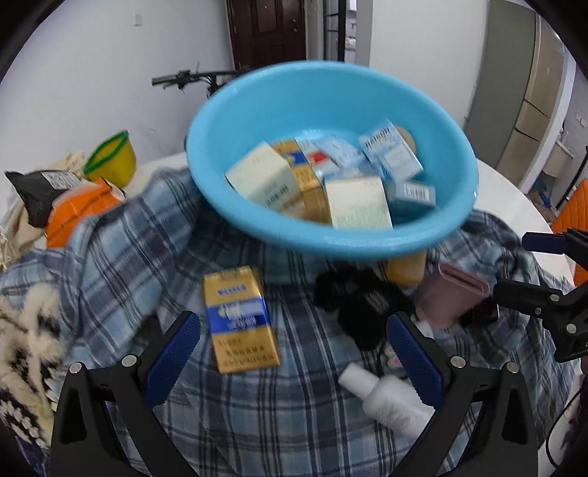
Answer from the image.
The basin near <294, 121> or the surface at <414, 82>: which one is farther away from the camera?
the surface at <414, 82>
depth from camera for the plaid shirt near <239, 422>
15.0 cm
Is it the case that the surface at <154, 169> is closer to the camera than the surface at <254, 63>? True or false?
true
